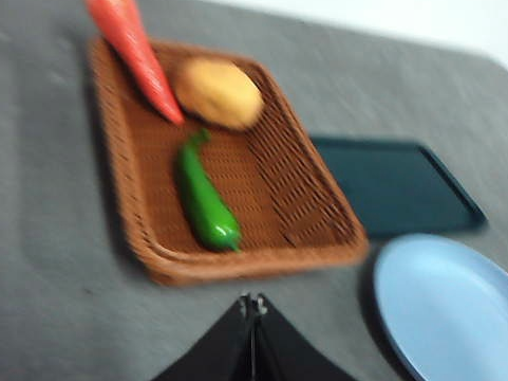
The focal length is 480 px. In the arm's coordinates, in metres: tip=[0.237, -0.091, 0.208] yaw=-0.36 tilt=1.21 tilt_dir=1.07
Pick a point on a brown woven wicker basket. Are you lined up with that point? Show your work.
Brown woven wicker basket: pixel (319, 223)
Going straight down, the gripper lands: below the picture
Error right in the picture ≈ 0.117 m
Error up in the picture ≈ 0.223 m
Picture right, in the arm's axes = (cos(yaw), sin(yaw)) = (cos(-0.36), sin(-0.36)) = (0.936, -0.352)
Picture up, in the arm's axes = (-sin(yaw), cos(yaw)) = (0.352, 0.936)
Move = error right × picture right + error up × picture up = 0.117 × (0.936, -0.352) + 0.223 × (0.352, 0.936) = (0.188, 0.168) m
Goal = tip + move = (0.237, -0.091) + (0.188, 0.168) = (0.425, 0.077) m
Length of the move = √(0.188² + 0.168²) = 0.252 m
Lined up (within 0.02 m)? 0.252 ≥ 0.02, so no
